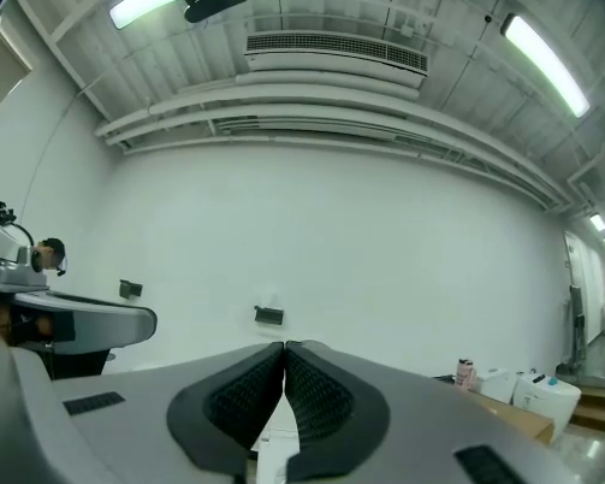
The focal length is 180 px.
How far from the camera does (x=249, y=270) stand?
1.180 meters

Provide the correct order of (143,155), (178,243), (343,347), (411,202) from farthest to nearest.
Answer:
(143,155) → (411,202) → (178,243) → (343,347)

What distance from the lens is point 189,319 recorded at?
1.043m

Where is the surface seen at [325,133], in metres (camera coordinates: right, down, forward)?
(0.227, -1.022, 1.571)

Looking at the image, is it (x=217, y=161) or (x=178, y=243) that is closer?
(x=178, y=243)

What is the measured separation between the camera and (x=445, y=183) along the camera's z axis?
1.499 metres

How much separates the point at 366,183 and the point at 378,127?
0.544m

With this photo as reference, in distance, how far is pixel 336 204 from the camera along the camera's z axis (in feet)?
4.511

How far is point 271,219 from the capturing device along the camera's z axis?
1.317 metres

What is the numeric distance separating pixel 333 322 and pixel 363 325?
0.197 m

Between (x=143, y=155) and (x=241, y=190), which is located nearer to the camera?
(x=241, y=190)

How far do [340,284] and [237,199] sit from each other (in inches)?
39.95

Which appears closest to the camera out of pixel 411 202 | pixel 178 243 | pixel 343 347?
pixel 343 347

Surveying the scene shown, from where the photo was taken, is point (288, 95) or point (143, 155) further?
point (143, 155)

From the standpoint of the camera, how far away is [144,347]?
93.9 centimetres

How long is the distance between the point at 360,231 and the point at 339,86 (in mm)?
1093

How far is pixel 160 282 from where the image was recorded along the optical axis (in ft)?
3.687

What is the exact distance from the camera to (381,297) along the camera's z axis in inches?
44.56

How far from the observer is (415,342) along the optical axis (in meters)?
1.020

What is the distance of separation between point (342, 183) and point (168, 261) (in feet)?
4.978

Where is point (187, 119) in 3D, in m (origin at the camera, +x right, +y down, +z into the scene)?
(-1.025, -1.137, 1.291)

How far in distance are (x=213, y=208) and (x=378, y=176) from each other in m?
1.411

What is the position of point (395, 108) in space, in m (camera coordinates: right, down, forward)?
(0.711, -0.999, 1.137)
